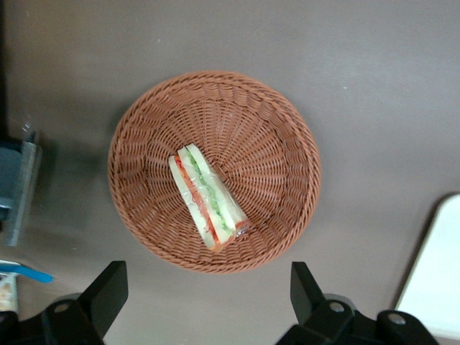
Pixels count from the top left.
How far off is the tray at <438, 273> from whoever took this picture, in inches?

18

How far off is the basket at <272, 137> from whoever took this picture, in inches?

16

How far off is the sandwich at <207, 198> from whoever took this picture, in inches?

14

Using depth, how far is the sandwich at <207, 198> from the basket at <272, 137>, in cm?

13

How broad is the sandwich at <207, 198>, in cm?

5

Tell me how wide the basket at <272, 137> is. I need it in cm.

29

